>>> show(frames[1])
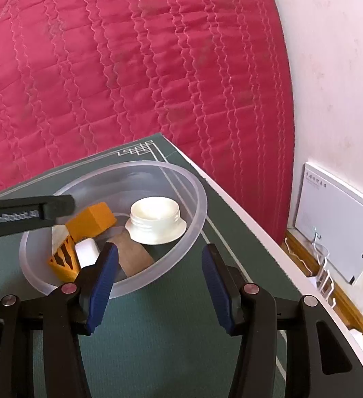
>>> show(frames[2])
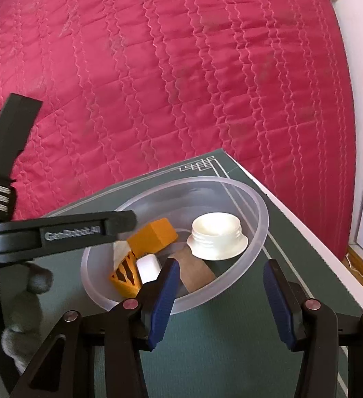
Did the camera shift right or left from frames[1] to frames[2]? Left
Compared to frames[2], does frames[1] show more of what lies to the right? Yes
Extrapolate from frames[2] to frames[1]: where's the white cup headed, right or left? Left
